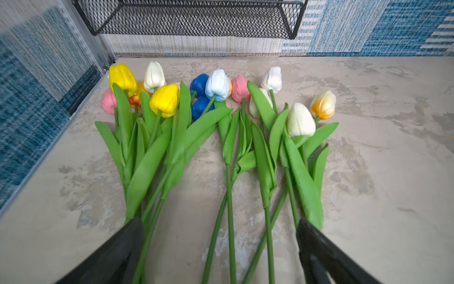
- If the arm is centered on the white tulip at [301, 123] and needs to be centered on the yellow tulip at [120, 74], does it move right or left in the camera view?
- Left.
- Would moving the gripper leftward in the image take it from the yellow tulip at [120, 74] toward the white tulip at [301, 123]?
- No.
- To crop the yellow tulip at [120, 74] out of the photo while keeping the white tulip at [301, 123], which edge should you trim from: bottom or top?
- Top.
